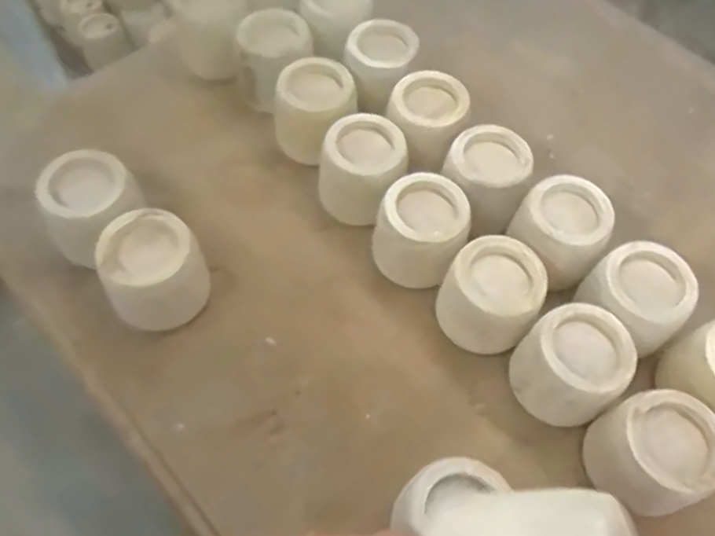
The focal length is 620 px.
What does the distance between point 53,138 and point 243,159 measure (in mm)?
308

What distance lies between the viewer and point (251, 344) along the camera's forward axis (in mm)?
882

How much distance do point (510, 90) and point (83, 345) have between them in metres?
0.83

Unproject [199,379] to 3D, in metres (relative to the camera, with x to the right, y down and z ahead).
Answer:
(-0.218, 0.153, 0.848)

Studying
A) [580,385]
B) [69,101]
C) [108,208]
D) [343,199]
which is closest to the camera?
[580,385]

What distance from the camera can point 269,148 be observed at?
3.383 ft

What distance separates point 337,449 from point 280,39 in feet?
2.09

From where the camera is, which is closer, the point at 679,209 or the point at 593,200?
the point at 593,200

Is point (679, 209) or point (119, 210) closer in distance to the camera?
point (119, 210)

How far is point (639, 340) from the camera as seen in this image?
0.81 metres

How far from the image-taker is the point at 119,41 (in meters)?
1.79

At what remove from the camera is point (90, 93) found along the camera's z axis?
1.06 meters

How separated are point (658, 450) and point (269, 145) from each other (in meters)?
0.72

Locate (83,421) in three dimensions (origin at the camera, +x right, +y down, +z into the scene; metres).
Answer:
(-0.674, 0.378, 1.517)

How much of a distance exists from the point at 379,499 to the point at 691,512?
41.8 centimetres

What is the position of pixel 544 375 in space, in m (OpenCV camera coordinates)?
(0.232, 0.133, 0.761)

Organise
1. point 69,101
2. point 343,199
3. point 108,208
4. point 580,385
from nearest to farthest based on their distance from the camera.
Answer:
point 580,385 < point 108,208 < point 343,199 < point 69,101

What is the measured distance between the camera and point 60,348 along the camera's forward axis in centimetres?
85.0

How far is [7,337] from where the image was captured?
1483 mm

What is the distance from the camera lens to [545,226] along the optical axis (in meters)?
0.85

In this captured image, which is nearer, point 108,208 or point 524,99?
point 108,208

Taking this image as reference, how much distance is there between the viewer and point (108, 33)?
175.3 centimetres

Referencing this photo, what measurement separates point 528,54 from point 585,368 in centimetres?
63.0
